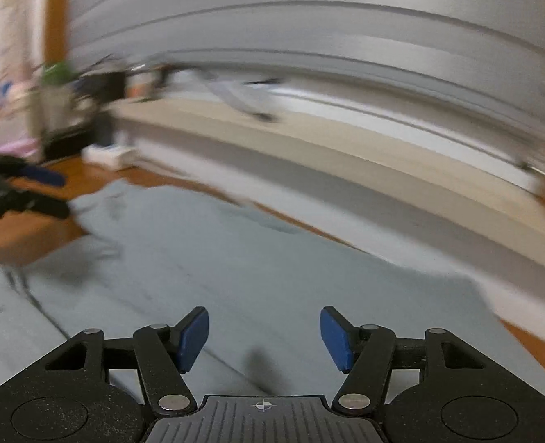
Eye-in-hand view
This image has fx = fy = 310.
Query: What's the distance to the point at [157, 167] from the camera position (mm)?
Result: 484 mm
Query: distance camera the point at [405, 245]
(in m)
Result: 0.304 m
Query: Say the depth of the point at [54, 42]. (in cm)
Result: 80.7 cm
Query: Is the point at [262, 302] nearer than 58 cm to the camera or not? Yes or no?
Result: yes
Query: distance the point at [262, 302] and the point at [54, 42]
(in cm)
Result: 126.6 cm
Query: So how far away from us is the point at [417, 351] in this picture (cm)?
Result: 7.8 cm
